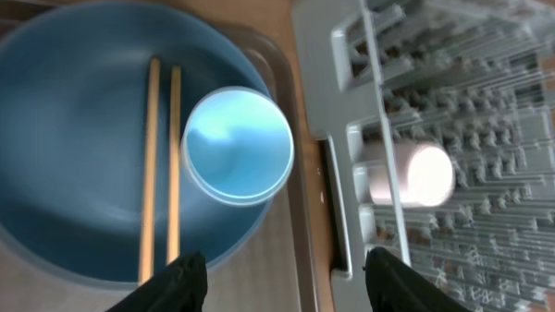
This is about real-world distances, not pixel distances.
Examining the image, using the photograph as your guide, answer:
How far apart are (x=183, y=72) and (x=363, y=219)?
0.215m

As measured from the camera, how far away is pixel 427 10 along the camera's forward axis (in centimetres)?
38.1

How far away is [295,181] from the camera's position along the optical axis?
0.317 m

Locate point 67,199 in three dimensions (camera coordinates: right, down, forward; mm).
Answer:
(-153, 32, 220)

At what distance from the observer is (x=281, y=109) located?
0.323 meters

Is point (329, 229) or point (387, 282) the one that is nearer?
point (387, 282)

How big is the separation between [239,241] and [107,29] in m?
0.186

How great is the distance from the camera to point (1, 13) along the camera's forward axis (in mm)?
217

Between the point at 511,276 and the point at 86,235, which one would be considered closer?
the point at 86,235

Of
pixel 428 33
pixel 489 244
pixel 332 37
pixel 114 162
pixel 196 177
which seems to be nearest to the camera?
pixel 196 177

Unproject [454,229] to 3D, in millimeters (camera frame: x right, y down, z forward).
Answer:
(257, 107, 428)

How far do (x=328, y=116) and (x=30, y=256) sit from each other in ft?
0.843

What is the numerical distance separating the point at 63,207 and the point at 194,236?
96mm

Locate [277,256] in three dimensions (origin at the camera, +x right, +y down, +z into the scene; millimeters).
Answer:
(1, 101, 302)

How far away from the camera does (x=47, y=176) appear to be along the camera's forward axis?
21.4 centimetres

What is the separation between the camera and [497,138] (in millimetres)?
516

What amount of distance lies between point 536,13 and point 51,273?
70.5cm

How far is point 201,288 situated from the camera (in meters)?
0.093

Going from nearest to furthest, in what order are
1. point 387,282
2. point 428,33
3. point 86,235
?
point 387,282, point 86,235, point 428,33

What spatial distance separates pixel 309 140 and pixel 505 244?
40.3 cm

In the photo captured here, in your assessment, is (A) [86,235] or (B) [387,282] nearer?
(B) [387,282]

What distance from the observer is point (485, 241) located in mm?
461

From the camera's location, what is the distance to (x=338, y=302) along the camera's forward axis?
1.065ft
